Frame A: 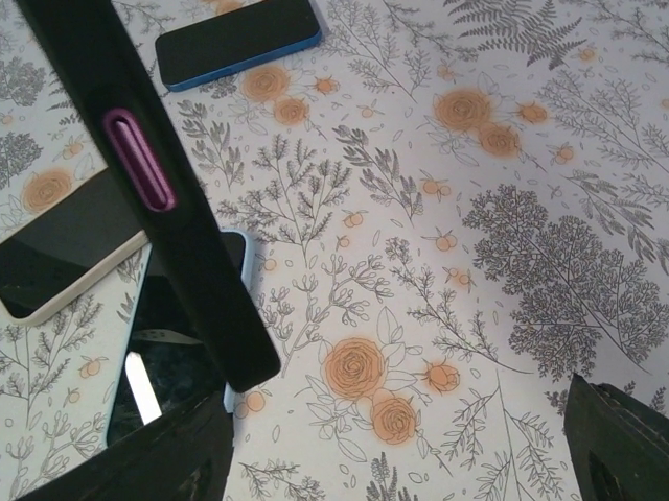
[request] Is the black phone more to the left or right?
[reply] Left.
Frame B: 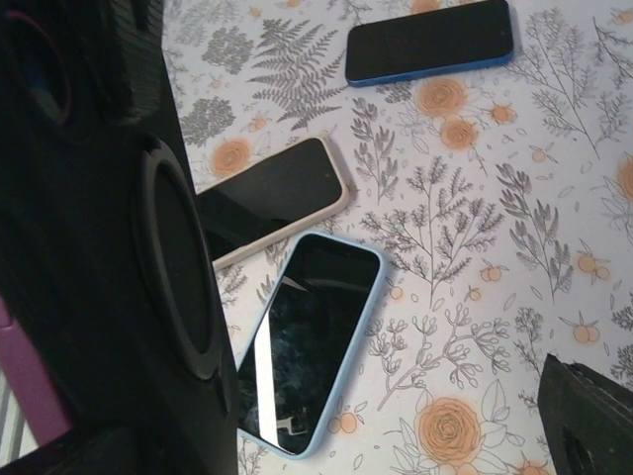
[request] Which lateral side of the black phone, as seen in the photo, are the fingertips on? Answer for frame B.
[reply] Left.
